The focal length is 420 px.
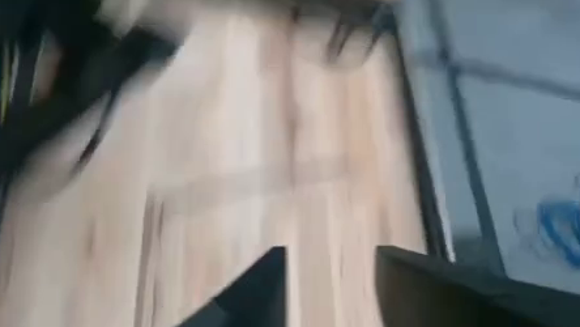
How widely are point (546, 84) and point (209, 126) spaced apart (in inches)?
94.08

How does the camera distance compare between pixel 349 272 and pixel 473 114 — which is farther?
pixel 473 114

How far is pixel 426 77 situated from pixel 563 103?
35.03 inches

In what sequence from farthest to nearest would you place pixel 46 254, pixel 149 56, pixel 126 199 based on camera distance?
pixel 126 199 > pixel 46 254 > pixel 149 56

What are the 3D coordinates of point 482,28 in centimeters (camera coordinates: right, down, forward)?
(106.9, -74.7, 238.1)

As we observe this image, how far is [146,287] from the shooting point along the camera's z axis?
1.398ft

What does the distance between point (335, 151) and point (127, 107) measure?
27.2 centimetres

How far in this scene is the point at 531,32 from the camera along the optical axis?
2.522m

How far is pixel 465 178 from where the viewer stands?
6.007 feet

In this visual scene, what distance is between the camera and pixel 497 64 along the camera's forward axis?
2273 mm

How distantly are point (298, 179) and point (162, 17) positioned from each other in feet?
0.961

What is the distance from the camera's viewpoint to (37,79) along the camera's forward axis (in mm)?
477

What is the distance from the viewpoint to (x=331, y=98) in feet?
2.048

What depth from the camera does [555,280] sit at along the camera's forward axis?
173.0cm

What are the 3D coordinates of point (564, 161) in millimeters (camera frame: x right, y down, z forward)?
(1375, -8, 2100)

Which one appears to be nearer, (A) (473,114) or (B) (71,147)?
(B) (71,147)

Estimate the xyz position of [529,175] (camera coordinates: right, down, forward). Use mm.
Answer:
(1123, 60, 1968)

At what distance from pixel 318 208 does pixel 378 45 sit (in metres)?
0.327

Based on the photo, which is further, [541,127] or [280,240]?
[541,127]

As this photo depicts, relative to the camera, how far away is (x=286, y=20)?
667 millimetres

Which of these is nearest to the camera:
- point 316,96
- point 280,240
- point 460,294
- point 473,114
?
point 460,294

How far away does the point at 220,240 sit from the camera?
47.4cm

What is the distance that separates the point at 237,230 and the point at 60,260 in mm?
183
